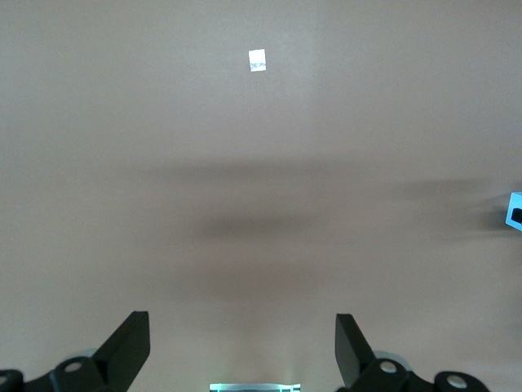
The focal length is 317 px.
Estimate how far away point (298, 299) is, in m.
0.620
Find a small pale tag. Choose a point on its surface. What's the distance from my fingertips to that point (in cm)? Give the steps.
Where the fingertips would meet: at (243, 319), depth ≈ 16.4 cm
Small pale tag: at (256, 59), depth ≈ 47.9 cm
Ahead = object depth - fingertip depth = 47.9 - 16.4 = 31.5 cm
Right of the fingertips ≈ 0.1 cm
Down from the fingertips ≈ -27.4 cm
Straight-line distance = √(ahead² + right² + down²) = √(31.5² + 0.1² + (-27.4)²) = 41.7 cm
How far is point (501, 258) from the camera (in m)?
0.599
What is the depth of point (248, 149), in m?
0.523
